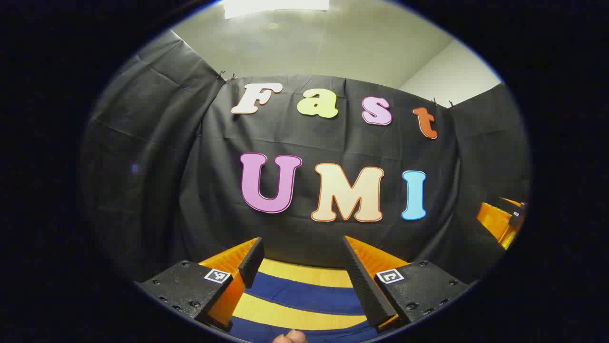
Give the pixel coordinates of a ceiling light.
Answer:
(275, 6)

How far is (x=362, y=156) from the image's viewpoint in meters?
0.59

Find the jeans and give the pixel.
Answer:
[304, 297]

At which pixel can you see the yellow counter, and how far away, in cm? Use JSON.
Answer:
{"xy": [304, 275], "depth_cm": 55.4}

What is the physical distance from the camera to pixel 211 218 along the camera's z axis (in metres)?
0.69

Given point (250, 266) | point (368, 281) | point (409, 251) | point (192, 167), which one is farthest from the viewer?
point (192, 167)

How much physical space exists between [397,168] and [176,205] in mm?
1199

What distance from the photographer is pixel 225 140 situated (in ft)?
2.22

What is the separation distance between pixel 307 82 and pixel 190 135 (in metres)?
0.73

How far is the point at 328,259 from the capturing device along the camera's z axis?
0.60 m

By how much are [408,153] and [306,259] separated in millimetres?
749

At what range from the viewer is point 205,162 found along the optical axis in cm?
69.5

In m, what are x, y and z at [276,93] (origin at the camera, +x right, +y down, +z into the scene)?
(-0.144, -0.478, 0.678)

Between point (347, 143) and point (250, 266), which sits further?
point (347, 143)

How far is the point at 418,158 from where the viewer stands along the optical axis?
1.863 feet

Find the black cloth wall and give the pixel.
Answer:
[157,157]

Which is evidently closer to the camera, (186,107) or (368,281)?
(368,281)

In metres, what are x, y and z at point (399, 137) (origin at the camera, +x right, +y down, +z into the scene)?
(0.449, -0.195, 0.597)

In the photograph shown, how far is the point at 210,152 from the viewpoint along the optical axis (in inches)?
26.93

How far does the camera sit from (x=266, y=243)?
643 mm

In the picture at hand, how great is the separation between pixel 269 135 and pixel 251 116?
162 millimetres
